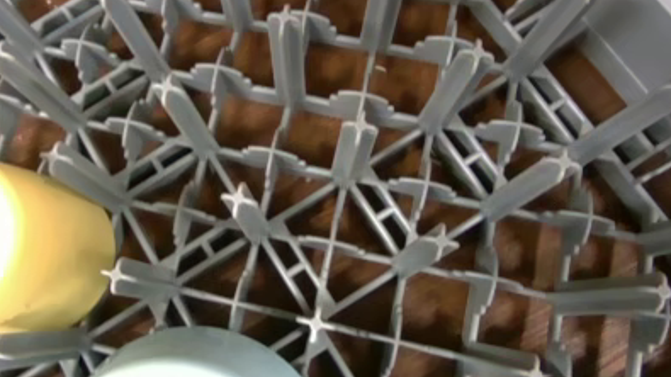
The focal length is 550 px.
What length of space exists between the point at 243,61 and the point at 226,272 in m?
0.12

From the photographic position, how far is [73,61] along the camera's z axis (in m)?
0.30

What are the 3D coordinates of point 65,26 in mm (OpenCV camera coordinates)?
(-152, -92, 296)

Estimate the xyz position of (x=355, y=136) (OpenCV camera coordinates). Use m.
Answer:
(0.007, -0.019, 0.207)

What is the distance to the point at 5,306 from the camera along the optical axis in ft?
0.59

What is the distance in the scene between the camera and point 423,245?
20.6cm

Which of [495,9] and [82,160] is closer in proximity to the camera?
[82,160]

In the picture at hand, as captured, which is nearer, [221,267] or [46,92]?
[46,92]

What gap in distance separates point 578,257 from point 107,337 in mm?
240

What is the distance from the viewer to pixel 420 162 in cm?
29.3

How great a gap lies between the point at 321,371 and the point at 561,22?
7.43 inches

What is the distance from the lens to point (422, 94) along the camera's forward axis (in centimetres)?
30.8

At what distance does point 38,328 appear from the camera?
217mm

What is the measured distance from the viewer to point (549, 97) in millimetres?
303

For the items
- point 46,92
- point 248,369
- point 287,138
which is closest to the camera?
point 248,369

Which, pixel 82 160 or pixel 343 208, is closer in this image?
pixel 82 160

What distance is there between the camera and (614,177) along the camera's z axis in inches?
11.53

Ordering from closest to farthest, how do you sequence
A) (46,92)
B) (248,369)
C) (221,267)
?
1. (248,369)
2. (46,92)
3. (221,267)

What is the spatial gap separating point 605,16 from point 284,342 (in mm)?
228

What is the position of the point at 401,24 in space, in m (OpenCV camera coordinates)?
(0.036, -0.091, 0.316)

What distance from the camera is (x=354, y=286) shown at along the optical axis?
0.28 m

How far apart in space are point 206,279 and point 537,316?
0.551 ft

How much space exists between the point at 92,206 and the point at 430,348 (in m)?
0.17
